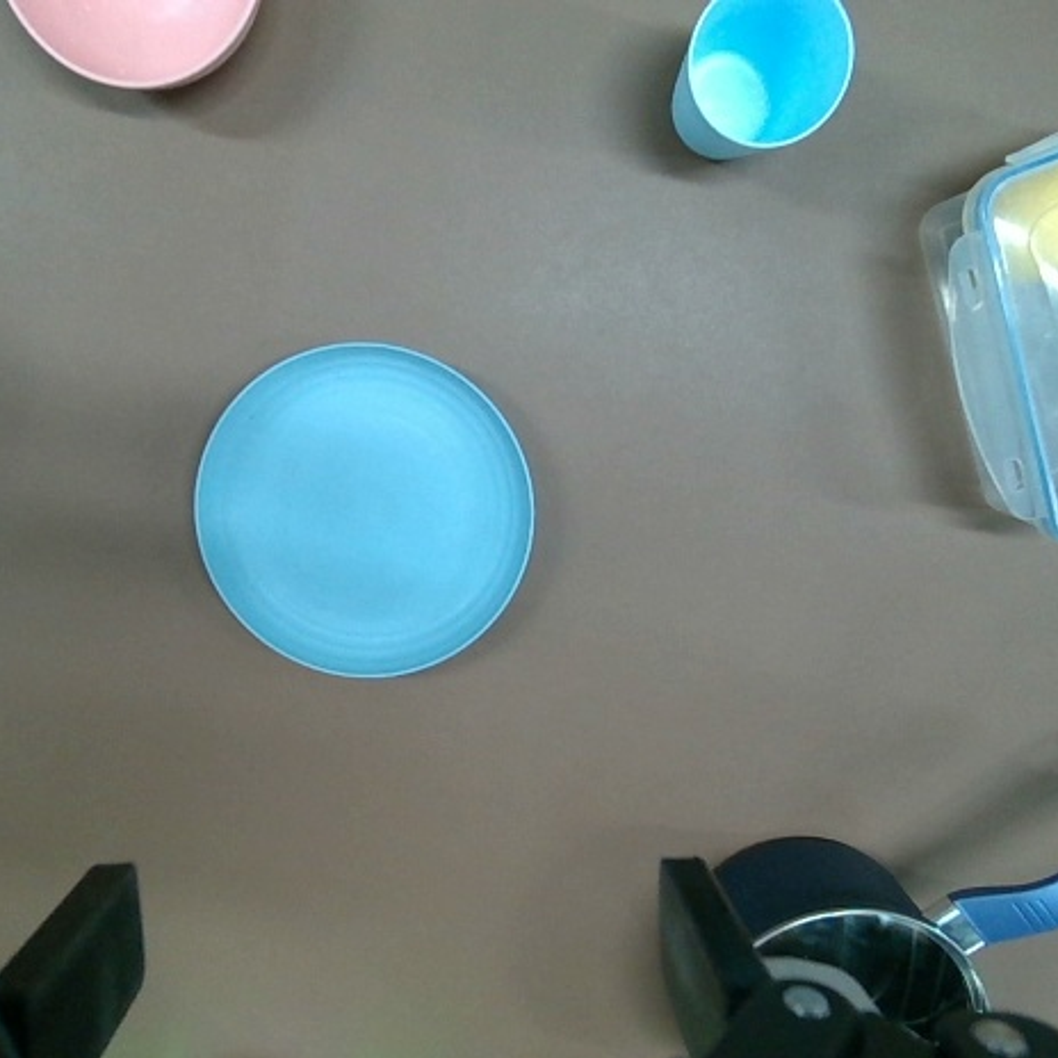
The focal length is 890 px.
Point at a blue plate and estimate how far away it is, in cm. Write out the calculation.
Location: (361, 495)
Edge pixels: (194, 510), (532, 510)
Apparent span = 532 - 194 = 338 px
Actual span ~ 20.2 cm
Distance from the camera = focal length * actual span / apparent span = 890 * 20.2 / 338 = 53.2 cm
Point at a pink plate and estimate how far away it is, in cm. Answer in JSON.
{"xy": [124, 44], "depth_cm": 47.2}
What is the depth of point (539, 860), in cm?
59.5
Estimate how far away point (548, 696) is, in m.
0.57
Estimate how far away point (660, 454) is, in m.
0.54
